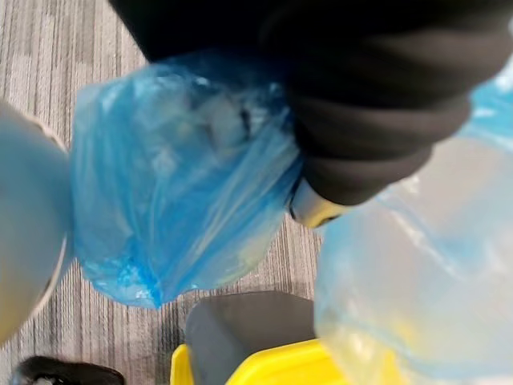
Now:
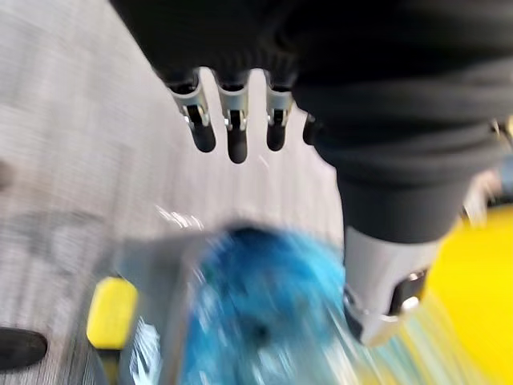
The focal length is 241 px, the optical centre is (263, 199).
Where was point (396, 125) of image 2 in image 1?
on the gripper
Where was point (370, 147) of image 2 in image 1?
on the gripper
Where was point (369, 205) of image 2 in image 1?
on the gripper
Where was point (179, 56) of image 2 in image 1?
on the gripper
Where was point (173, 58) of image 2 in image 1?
on the gripper
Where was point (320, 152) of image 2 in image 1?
on the gripper
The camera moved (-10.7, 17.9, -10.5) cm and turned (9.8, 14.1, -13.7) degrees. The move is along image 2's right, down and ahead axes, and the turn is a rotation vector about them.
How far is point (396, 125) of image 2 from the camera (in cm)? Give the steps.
Match in image 1: it moves with the camera, so can't triangulate
Estimated depth ≈ 5.0 cm
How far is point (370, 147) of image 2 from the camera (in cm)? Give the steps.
Match in image 1: it moves with the camera, so can't triangulate
Estimated depth ≈ 5.6 cm
